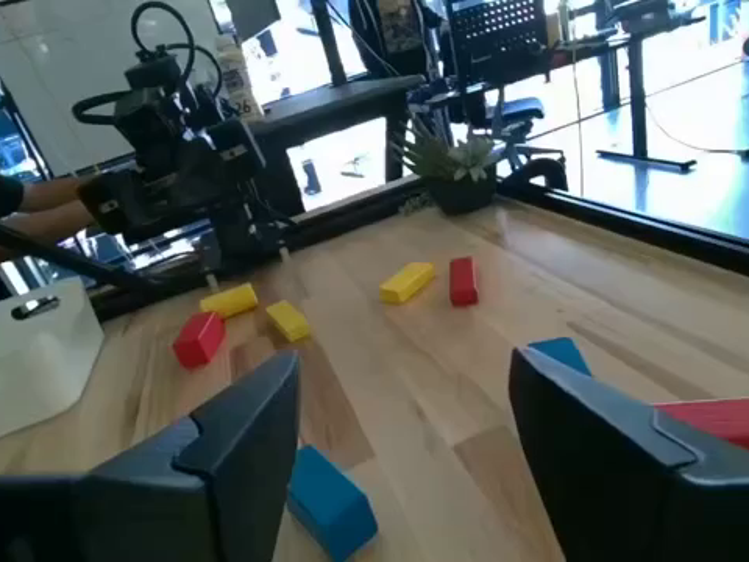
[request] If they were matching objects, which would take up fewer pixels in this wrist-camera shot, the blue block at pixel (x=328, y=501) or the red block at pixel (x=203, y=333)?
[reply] the red block
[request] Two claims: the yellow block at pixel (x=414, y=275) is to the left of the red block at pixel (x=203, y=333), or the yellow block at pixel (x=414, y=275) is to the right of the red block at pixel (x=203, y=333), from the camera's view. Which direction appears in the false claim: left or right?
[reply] left
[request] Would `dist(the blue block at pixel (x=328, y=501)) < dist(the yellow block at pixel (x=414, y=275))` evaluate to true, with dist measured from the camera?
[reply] yes
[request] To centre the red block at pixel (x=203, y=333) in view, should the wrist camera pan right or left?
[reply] left
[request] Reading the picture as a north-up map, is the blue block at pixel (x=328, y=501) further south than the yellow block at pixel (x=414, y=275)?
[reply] yes
